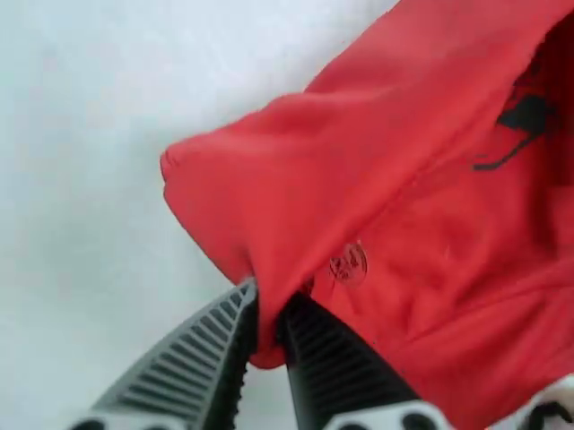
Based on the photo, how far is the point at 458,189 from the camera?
0.216 m

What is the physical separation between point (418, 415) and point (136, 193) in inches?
9.50

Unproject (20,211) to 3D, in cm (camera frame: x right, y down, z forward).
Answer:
(-19.6, -0.2, 29.8)

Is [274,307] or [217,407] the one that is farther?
[274,307]

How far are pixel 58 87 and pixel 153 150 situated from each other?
7.8 cm

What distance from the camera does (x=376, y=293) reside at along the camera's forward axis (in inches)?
8.88

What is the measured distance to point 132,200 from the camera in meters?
0.276

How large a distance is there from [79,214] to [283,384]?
187mm

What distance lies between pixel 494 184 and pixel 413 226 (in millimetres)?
47

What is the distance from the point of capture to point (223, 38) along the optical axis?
0.784 feet

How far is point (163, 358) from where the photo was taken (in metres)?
0.092

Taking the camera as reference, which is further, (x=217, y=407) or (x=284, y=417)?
(x=284, y=417)

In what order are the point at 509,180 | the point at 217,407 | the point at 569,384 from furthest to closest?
1. the point at 569,384
2. the point at 509,180
3. the point at 217,407

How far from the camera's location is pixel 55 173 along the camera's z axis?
284 mm

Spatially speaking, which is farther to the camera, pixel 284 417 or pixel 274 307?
pixel 284 417

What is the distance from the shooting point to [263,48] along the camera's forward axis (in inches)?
9.26

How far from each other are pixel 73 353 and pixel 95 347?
0.022 m

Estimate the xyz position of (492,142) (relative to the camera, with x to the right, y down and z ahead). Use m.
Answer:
(0.105, -0.037, 0.209)

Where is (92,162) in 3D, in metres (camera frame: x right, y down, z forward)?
(-0.132, -0.035, 0.276)

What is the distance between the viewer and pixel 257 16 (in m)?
0.232

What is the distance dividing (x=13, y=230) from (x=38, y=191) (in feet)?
0.135

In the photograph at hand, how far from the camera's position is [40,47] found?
26.6 cm

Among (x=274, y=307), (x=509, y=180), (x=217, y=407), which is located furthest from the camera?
(x=509, y=180)
